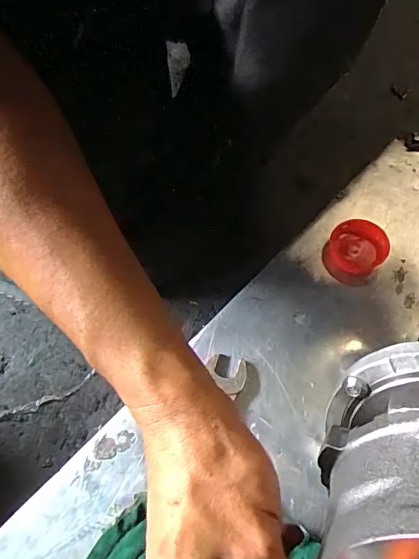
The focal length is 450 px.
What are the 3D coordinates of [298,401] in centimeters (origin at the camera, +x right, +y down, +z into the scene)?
(6.9, 9.5, 35.0)

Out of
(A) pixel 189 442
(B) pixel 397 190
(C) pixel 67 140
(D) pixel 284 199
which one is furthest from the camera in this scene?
(D) pixel 284 199

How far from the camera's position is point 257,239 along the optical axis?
0.47 m

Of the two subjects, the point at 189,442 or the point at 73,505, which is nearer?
the point at 189,442

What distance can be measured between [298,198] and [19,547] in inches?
15.80

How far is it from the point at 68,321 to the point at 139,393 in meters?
0.05

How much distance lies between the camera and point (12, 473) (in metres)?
0.36

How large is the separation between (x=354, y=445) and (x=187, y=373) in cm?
9.8

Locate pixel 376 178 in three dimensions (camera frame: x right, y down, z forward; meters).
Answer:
(0.163, -0.099, 0.438)

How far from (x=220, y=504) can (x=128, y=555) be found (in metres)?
0.15

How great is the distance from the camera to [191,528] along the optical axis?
190 mm

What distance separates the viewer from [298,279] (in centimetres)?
39.7

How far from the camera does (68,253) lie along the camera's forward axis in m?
0.22

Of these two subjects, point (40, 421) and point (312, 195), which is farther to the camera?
point (312, 195)

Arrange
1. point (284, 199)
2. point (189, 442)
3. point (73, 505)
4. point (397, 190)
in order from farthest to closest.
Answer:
1. point (284, 199)
2. point (397, 190)
3. point (73, 505)
4. point (189, 442)

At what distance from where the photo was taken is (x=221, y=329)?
37.7 cm

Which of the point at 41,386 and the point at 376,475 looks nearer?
the point at 376,475

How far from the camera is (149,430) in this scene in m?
0.21

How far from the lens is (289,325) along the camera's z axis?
1.234 ft

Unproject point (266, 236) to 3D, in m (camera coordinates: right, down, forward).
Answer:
(0.060, -0.046, 0.477)

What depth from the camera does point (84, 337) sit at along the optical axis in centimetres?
21.1

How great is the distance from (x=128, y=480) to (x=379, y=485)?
7.52 inches

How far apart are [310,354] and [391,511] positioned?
18.3cm
